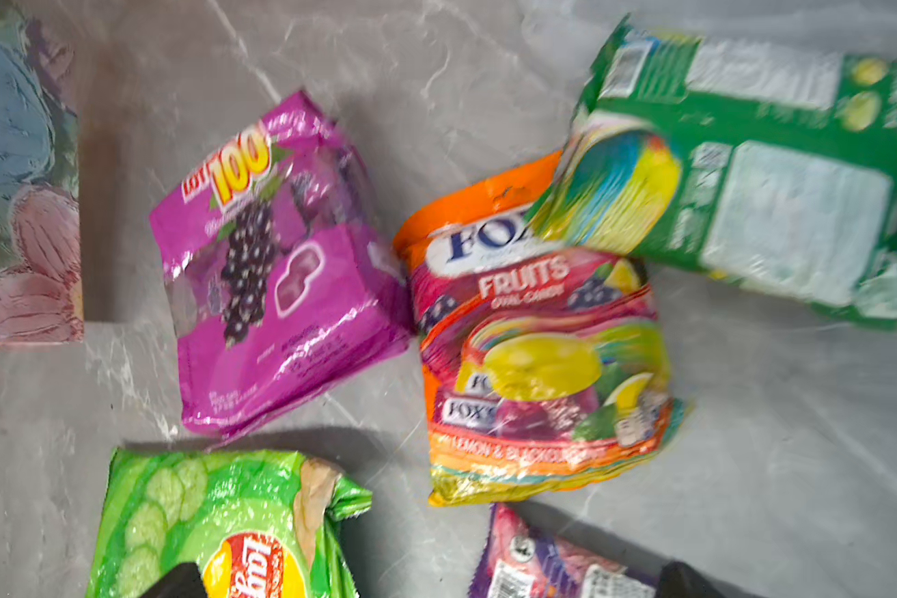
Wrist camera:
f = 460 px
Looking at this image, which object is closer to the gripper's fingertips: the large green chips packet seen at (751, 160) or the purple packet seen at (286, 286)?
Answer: the purple packet
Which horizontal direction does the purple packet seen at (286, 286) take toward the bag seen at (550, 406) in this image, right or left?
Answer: right
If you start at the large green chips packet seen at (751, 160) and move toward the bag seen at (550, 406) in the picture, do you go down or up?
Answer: down
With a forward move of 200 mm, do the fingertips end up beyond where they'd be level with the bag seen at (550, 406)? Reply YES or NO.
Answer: YES
